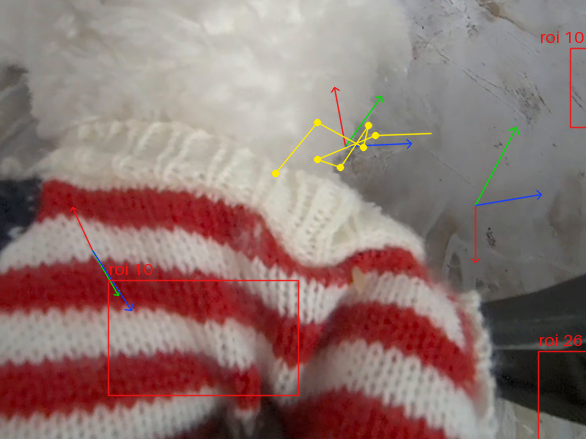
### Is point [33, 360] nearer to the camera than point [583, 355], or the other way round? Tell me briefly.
Point [33, 360] is nearer.

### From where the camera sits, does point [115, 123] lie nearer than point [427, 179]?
Yes

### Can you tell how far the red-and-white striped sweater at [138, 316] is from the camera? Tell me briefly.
That's 3.1 inches.

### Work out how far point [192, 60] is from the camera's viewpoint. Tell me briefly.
Approximately 3.6 inches.

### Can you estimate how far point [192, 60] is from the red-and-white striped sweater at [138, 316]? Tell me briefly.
I'd say 2.0 inches.

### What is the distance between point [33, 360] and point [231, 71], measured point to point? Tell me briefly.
Roughly 2.6 inches.

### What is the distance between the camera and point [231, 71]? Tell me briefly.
Around 3.8 inches.

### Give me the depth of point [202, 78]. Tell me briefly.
The depth is 3.7 inches.

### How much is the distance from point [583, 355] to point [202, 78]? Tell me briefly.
Looks like 5.1 inches.

